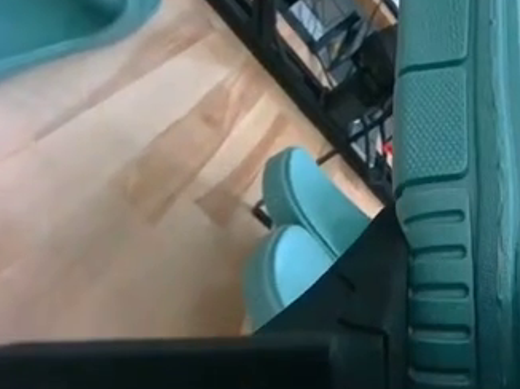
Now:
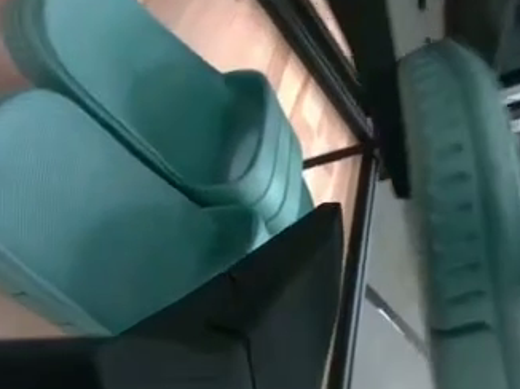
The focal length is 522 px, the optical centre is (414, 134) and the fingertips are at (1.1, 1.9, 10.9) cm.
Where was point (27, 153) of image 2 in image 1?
[295, 261]
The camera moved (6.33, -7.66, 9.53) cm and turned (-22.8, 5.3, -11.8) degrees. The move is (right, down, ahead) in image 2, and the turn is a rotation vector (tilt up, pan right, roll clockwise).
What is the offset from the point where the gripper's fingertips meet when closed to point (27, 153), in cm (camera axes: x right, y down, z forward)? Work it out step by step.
Same point in image 1: (295, 261)
Lens distortion: small
Corrected for the turn = (295, 261) rotated by (22.8, -5.3, 11.8) degrees = (241, 19)
Parallax in x = 241 - 27 = 214 px
Pixels from centre = 241 - 414 = -173 px
Depth = (focal length * move right - pixels from centre * move ahead) / parallax = (522 * 6.33 - (-173) * 9.53) / 214 = (3304.26 - (-1648.69)) / 214 = 4952.95 / 214 = 23.1 cm
Right of the camera: about -17.4 cm
Down from the camera: about 0.9 cm
Offset = (right, down, depth) - fingertips = (-17.4, 0.9, 23.1) - (1.1, 1.9, 10.9) = (-18.5, -1.0, 12.2) cm
Is that point where the fingertips would close? no
